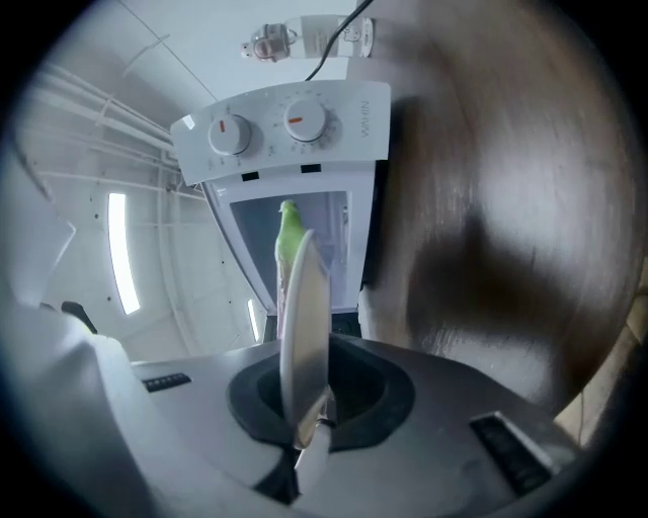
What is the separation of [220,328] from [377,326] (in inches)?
158.94

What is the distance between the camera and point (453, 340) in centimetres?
8.3

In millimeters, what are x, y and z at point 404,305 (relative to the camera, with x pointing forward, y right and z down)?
(163, 93, 58)

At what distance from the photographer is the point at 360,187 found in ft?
0.63

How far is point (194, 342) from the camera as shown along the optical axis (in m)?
2.15

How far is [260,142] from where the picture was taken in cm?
12.6

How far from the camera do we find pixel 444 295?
0.316ft

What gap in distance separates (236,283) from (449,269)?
456.1 cm

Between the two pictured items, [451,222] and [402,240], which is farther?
[402,240]

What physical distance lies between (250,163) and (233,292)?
438.3 centimetres

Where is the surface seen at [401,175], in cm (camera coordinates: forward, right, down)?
(14.3, 8.1, -8.5)

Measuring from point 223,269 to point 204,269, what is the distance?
653mm

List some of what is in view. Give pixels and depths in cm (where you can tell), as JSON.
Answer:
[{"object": "plate", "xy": [306, 325]}, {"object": "control knobs", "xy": [305, 119], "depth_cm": 10.9}, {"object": "stem", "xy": [291, 234]}]

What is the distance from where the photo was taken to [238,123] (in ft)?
0.34

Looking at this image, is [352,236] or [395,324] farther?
[352,236]

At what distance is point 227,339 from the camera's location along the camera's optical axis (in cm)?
314.9

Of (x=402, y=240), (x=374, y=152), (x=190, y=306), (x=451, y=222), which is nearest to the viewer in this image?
(x=451, y=222)

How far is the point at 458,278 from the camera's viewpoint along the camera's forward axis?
0.08m
